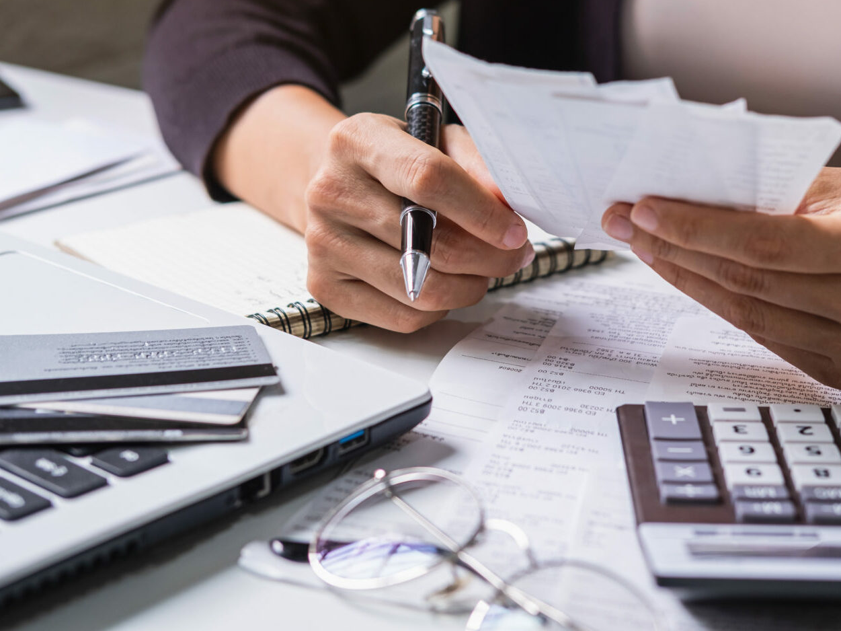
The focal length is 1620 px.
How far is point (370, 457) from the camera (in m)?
0.496
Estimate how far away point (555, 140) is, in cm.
48.2
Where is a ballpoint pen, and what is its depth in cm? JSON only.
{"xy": [427, 132], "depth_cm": 59.3}
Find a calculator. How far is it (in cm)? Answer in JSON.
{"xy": [835, 506], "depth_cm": 44.6}
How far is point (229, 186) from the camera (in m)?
0.713
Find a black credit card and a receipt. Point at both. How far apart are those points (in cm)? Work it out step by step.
Black credit card: at (70, 429), depth ≈ 45.1 cm
Receipt: at (624, 144), depth ≈ 47.2 cm
Difference in the image plane ≈ 17.5 cm
Depth difference = 47.2 - 45.1 = 2.1 cm
Distance = √(difference in the image plane² + depth difference²) = √(17.5² + 2.1²) = 17.6 cm
